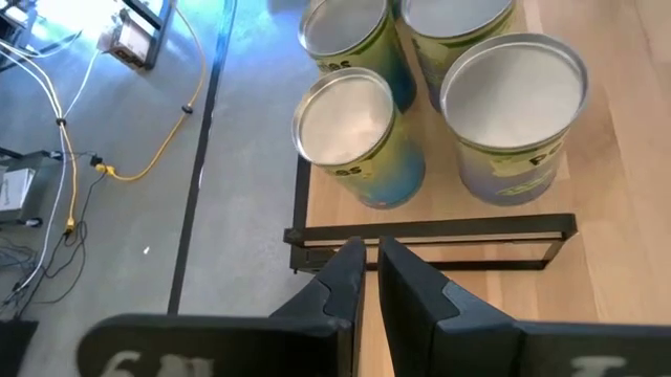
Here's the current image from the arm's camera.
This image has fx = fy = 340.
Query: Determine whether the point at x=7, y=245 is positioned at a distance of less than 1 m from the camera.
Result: No
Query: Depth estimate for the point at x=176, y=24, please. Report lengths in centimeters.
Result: 248.8 cm
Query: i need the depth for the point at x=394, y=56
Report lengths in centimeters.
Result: 25.0 cm
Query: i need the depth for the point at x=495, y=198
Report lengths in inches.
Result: 9.2 in
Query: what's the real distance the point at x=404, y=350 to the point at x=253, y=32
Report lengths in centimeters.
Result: 231.5 cm
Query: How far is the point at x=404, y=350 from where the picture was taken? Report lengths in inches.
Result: 3.1 in
